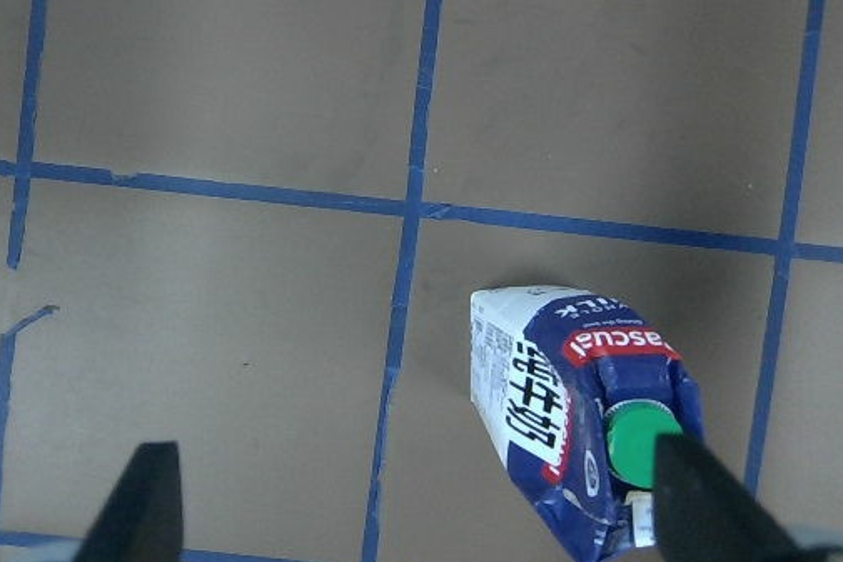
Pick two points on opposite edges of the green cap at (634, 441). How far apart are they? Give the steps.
Real size ≈ 3.2 cm
Edge pixels: (617, 475), (655, 402)
Size in the image = √((655 − 617)² + (475 − 402)²) = 82 px
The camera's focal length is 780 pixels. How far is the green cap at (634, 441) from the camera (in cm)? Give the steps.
Distance = focal length × real size / size in the image = 780 × 3.2 / 82 = 30.4 cm
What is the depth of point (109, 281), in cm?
49.0
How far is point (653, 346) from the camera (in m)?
0.327
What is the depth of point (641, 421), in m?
0.305
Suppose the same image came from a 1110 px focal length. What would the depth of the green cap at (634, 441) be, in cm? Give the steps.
Distance = focal length × real size / size in the image = 1110 × 3.2 / 82 = 43.3 cm
